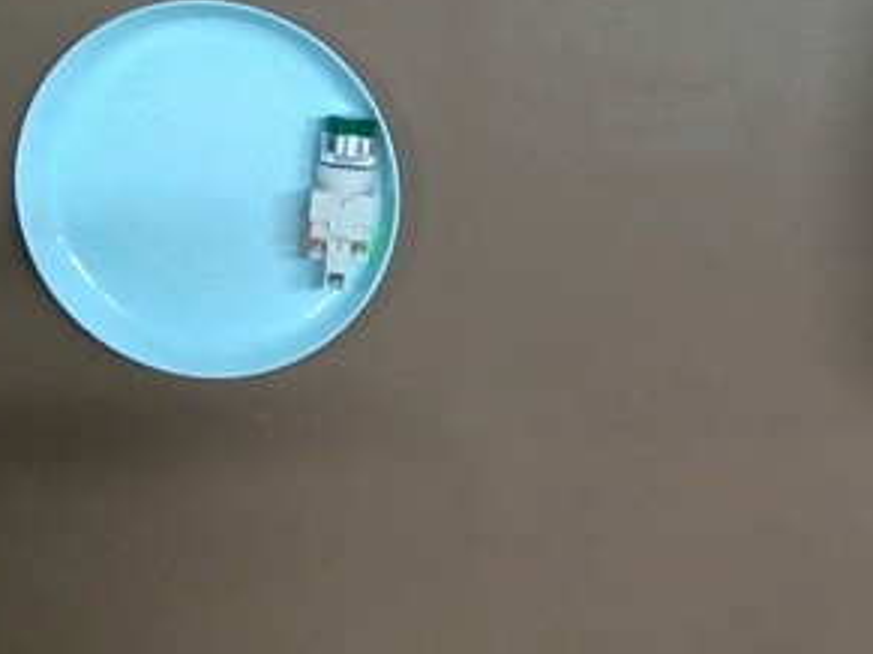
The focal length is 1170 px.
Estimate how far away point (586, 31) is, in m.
0.563
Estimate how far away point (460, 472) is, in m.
0.623
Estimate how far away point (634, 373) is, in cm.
61.1
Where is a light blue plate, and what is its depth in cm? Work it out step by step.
Pixel: (172, 136)
Opposite edges: (16, 189), (397, 189)
Span in pixels = 397 − 16 = 381 px
Physical span ≈ 18.5 cm
Depth = focal length × physical span / span in pixels = 1170 × 18.5 / 381 = 56.8 cm
